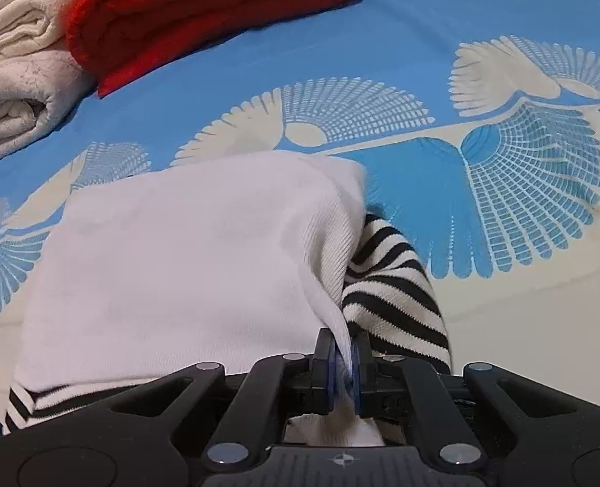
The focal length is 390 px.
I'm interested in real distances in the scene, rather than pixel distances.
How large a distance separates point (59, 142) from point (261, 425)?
747mm

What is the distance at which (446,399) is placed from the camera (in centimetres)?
7.1

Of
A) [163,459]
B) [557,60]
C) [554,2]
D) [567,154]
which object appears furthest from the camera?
[554,2]

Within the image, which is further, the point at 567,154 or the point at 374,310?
the point at 567,154

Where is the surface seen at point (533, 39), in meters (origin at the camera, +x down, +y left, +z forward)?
(-0.263, -0.288, 0.386)

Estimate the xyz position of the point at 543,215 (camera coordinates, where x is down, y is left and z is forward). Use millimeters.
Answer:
(-19, -163, 230)

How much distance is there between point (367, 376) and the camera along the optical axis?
0.093m

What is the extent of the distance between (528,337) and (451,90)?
271mm

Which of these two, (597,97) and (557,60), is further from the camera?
(557,60)

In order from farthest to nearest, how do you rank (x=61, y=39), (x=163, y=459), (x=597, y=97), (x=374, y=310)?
(x=61, y=39) > (x=597, y=97) > (x=374, y=310) > (x=163, y=459)

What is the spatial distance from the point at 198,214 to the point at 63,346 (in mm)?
101

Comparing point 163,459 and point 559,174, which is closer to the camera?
point 163,459

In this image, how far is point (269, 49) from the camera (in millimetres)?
569

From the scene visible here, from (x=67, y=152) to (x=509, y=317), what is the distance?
0.660m

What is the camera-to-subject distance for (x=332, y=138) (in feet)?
1.175

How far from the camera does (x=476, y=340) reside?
7.66 inches

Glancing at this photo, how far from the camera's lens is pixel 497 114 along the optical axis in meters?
0.311

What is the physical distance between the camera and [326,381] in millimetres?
91

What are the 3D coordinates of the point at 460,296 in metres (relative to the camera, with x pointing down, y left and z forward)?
(0.031, -0.093, 0.215)

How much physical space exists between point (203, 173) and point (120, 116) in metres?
0.453

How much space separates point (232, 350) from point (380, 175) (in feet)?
0.684

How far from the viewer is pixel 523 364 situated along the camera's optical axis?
0.176m

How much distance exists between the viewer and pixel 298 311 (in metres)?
0.146
